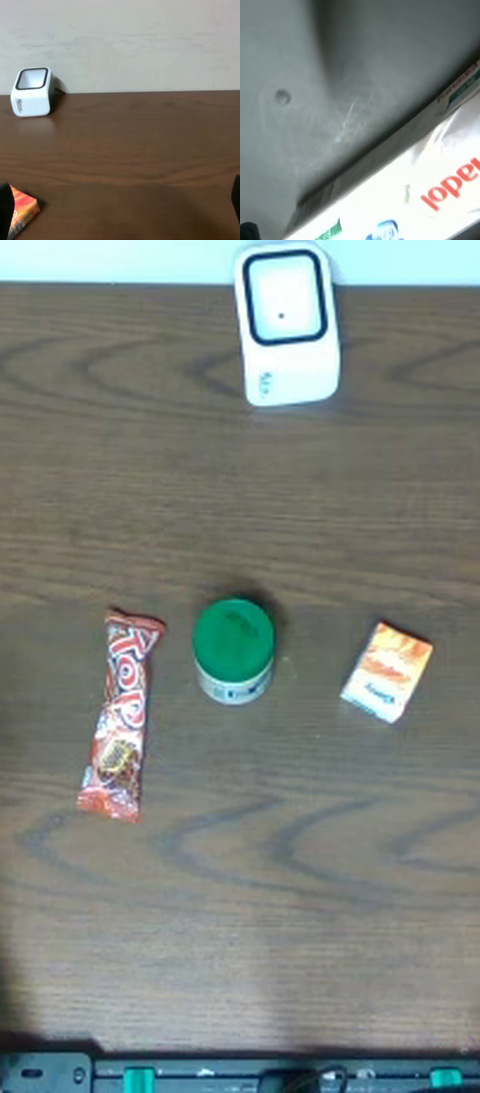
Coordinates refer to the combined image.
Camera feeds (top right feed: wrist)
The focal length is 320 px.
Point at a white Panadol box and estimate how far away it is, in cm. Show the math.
Position in the image: (432, 187)
Edges: (382, 142), (454, 235)
Apparent size = sqrt((454 - 382)^2 + (235 - 142)^2) = 118 px
Actual size ≈ 5.2 cm
Distance from the camera = focal length * actual size / apparent size = 320 * 5.2 / 118 = 14.1 cm
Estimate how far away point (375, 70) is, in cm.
12.9
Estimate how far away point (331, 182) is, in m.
0.154
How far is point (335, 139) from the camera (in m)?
0.145
